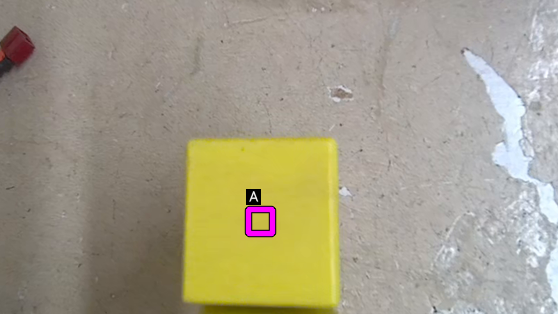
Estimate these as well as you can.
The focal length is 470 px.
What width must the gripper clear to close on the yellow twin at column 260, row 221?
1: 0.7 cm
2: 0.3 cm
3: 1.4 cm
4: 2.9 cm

4

